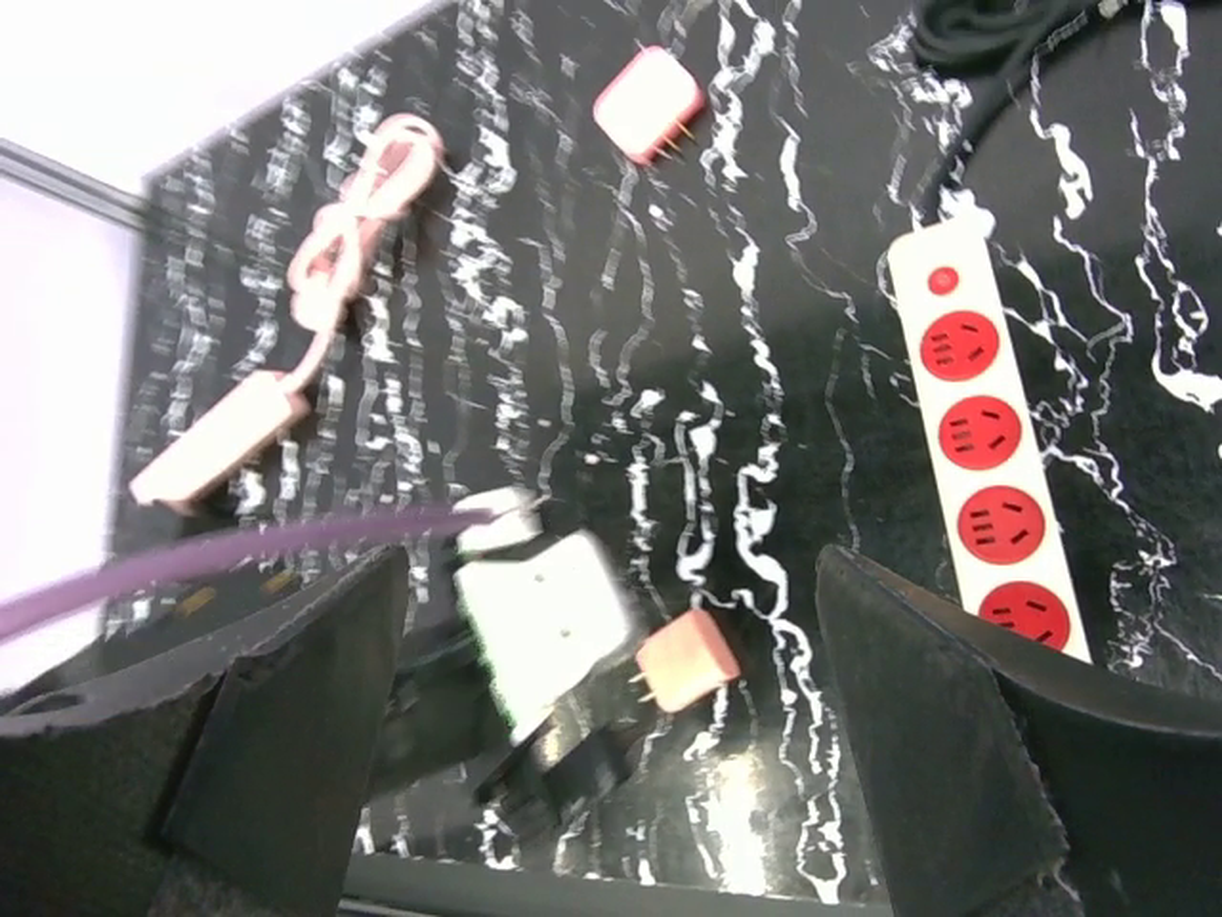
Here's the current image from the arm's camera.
the small cube near (655,96) aperture needed: 6.4 cm.
measured depth of the white power strip near (1003,530): 34.0 cm.
camera depth of the small cube near (655,96): 50.0 cm.
